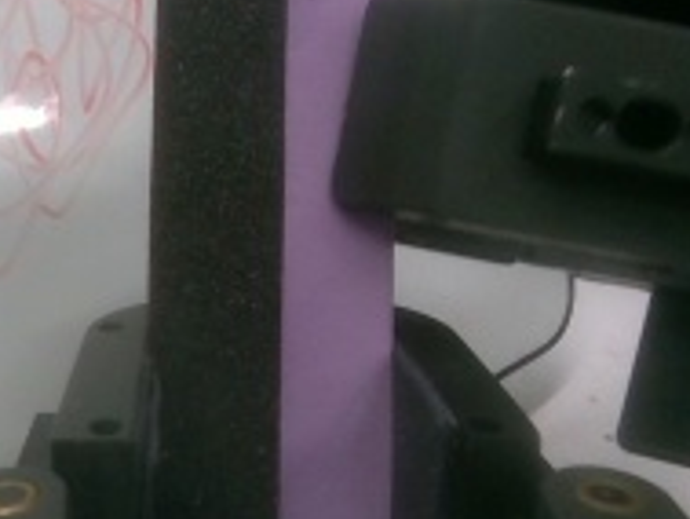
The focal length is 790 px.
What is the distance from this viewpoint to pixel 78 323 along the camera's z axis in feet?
0.578

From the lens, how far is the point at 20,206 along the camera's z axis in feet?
0.566

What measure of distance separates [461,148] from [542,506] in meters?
0.036

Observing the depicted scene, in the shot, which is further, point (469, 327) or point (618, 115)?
point (469, 327)

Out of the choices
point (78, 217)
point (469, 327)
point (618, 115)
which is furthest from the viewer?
point (469, 327)

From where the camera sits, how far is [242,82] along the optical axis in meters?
0.079

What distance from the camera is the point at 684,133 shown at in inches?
3.42

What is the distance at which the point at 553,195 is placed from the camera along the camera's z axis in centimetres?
8.8

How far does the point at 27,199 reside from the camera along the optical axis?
174 mm

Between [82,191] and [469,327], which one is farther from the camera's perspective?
[469,327]

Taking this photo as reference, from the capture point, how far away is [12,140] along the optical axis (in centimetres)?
17.5

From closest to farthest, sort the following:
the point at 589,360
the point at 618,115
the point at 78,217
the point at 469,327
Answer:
the point at 618,115 → the point at 78,217 → the point at 469,327 → the point at 589,360

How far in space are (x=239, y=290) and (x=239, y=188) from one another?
0.033 ft

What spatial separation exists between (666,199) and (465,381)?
2.8 centimetres

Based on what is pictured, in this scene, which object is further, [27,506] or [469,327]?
[469,327]

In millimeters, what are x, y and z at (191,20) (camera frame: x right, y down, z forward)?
(-15, -24, 79)

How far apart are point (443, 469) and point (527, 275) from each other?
0.235 meters

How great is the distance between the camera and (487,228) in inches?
3.49

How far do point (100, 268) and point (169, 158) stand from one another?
0.367 ft

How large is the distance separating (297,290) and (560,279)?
0.253 metres

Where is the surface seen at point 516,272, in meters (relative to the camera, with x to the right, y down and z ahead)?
(0.059, 0.005, 0.299)

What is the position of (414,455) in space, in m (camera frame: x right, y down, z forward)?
(0.007, 0.020, 0.081)

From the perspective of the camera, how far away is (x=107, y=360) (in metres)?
0.088
